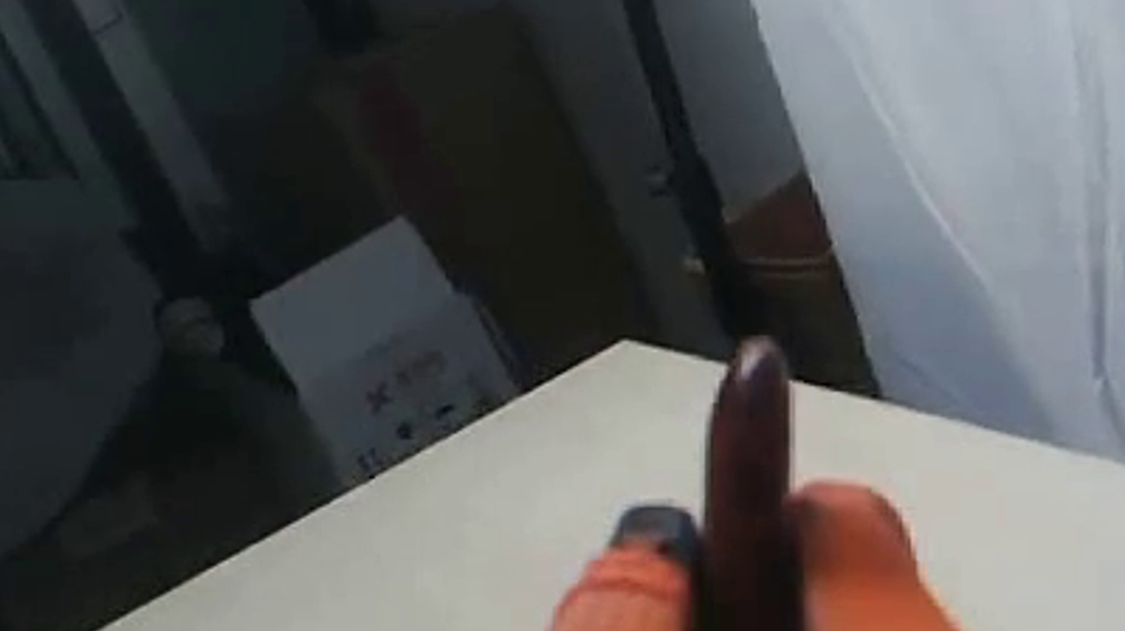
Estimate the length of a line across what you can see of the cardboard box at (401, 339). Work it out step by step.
Real size: about 20.8 cm
Edges: (300, 395), (468, 302)
Size in pixels = sqrt((468 - 300)^2 + (395 - 302)^2) = 192 px
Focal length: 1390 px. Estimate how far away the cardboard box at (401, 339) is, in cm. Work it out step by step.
Distance = focal length * real size / size in pixels = 1390 * 20.8 / 192 = 150.6 cm
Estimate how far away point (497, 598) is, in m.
0.580
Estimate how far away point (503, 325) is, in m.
1.677
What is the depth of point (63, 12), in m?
2.414
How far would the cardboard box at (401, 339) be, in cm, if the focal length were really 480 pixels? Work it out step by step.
Distance = focal length * real size / size in pixels = 480 * 20.8 / 192 = 52.0 cm
